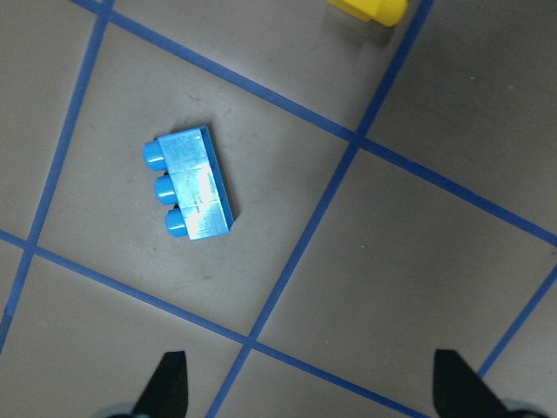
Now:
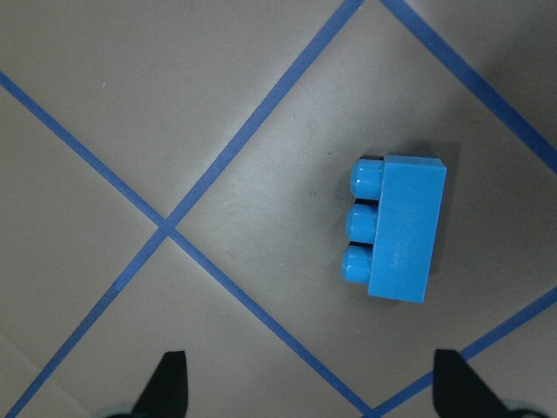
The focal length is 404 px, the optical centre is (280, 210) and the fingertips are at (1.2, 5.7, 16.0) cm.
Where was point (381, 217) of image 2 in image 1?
[174, 180]
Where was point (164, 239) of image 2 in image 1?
[32, 257]
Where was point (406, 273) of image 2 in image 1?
[209, 214]
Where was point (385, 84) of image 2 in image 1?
[144, 85]
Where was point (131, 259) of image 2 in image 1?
[12, 285]
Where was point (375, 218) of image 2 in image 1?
[171, 182]
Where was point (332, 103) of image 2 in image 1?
[114, 109]
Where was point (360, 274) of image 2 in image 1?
[181, 228]
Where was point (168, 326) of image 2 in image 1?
[66, 331]
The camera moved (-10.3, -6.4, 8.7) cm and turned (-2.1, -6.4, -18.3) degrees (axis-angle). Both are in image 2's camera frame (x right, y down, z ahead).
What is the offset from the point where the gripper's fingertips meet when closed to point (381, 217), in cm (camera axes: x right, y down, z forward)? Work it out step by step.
Match in image 1: (174, 180)
Lens distortion: small
Without the rotation = (174, 180) rotated by (2.1, 6.4, 18.3) degrees = (237, 142)
Parallax in x = 237 - 381 = -144 px
Pixels from centre = 237 - 280 = -43 px
Depth = (focal length * move right - pixels from centre * move ahead) / parallax = (404 * (-10.3) - (-43) * 8.7) / (-144) = (-4161.2 - (-374.1)) / (-144) = -3787.1 / (-144) = 26.3 cm
Right of the camera = (x - centre x) * depth / focal length = (381 - 280) * 26.3 / 404 = 6.6 cm
Down from the camera = (y - centre y) * depth / focal length = (217 - 210) * 26.3 / 404 = 0.5 cm
From the fingertips = (right, down, depth) - fingertips = (6.6, 0.5, 26.3) - (1.2, 5.7, 16.0) = (5.4, -5.2, 10.3) cm
Is that point where the fingertips would close? no
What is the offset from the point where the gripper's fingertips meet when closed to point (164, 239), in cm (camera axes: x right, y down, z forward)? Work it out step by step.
Match in image 1: (32, 257)
Lens distortion: small
Without the rotation = (32, 257) rotated by (2.1, 6.4, 18.3) degrees = (90, 171)
Parallax in x = 90 - 164 = -74 px
Pixels from centre = 90 - 280 = -190 px
Depth = (focal length * move right - pixels from centre * move ahead) / parallax = (404 * (-10.3) - (-190) * 8.7) / (-74) = (-4161.2 - (-1653)) / (-74) = -2508.2 / (-74) = 33.9 cm
Right of the camera = (x - centre x) * depth / focal length = (164 - 280) * 33.9 / 404 = -9.7 cm
Down from the camera = (y - centre y) * depth / focal length = (239 - 210) * 33.9 / 404 = 2.4 cm
From the fingertips = (right, down, depth) - fingertips = (-9.7, 2.4, 33.9) - (1.2, 5.7, 16.0) = (-10.9, -3.3, 17.9) cm
Is that point where the fingertips would close? no
